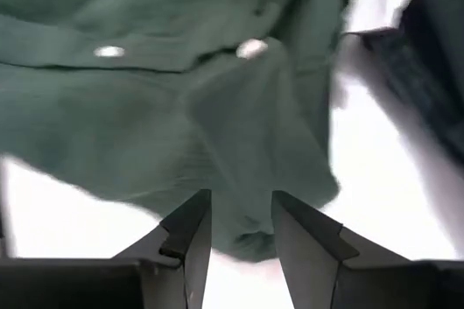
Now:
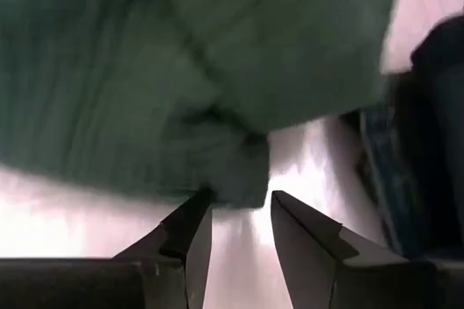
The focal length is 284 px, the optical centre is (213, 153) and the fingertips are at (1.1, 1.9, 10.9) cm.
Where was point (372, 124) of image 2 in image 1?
[386, 46]
